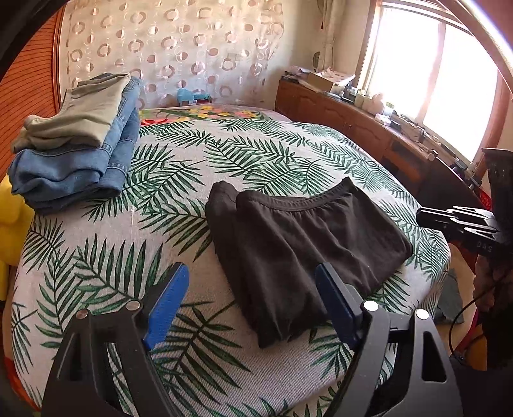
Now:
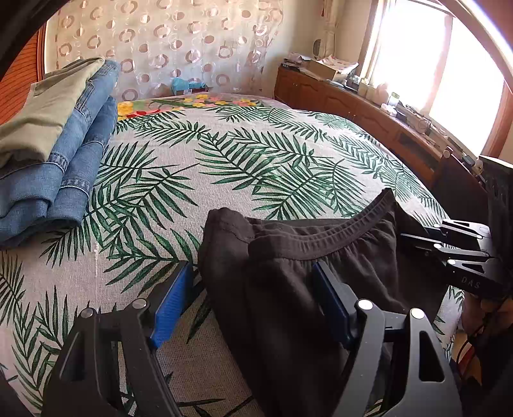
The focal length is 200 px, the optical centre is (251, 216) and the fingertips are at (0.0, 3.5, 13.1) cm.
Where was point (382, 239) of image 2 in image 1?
[337, 208]
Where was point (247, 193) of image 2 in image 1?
[239, 179]
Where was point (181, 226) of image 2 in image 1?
[194, 196]
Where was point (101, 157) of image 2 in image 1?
[132, 152]
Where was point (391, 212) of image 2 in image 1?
[349, 193]
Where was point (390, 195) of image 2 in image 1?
[348, 181]
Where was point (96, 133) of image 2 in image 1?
[128, 134]
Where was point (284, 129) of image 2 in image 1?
[273, 136]
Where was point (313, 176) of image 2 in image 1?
[290, 170]
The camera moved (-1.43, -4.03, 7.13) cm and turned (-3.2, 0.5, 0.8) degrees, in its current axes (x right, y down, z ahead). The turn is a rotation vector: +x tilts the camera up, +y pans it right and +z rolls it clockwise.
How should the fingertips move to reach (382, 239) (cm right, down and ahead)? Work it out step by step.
In image 1: (337, 208)
Lens distortion: too large to triangulate
Depth by eye ≈ 13.9 cm
Right of the camera ≈ 10.9 cm
Down from the camera ≈ 1.9 cm
Offset = (right, down, depth) − fingertips = (10.9, 1.9, 13.9) − (0.0, 3.5, 13.1) = (10.9, -1.6, 0.8) cm
Between the fingers? no
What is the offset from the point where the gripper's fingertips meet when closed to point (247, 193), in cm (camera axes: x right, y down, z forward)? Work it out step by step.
In image 1: (239, 179)
Lens distortion: small
Corrected for the turn = (239, 179) rotated by (3.2, -0.5, -0.8) degrees = (236, 167)
Disparity in y = 167 − 193 = -26 px
Pixels from centre = 167 − 216 = -49 px
Depth = (focal length × move down − pixels from centre × move ahead) / disparity = (200 × (-4.03) − (-49) × 7.13) / (-26) = (-806 − (-349.37)) / (-26) = -456.63 / (-26) = 17.6 cm
Right of the camera = (x − centre x) × depth / focal length = (247 − 251) × 17.6 / 200 = -0.4 cm
Down from the camera = (y − centre y) × depth / focal length = (193 − 216) × 17.6 / 200 = -2.0 cm
Offset = (right, down, depth) − fingertips = (-0.4, -2.0, 17.6) − (0.0, 3.5, 13.1) = (-0.4, -5.5, 4.5) cm
Between the fingers? no
